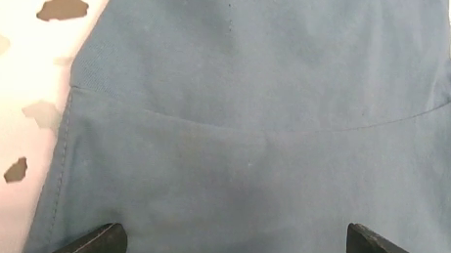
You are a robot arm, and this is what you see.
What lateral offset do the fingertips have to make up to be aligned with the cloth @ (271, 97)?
right 0.7 in
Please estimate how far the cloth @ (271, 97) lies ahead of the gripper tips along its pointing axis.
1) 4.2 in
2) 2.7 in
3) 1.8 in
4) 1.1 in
2
